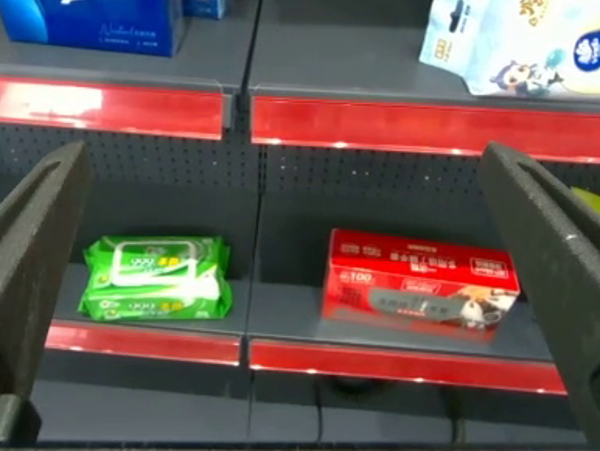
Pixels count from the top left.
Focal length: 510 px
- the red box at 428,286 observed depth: 0.636 metres
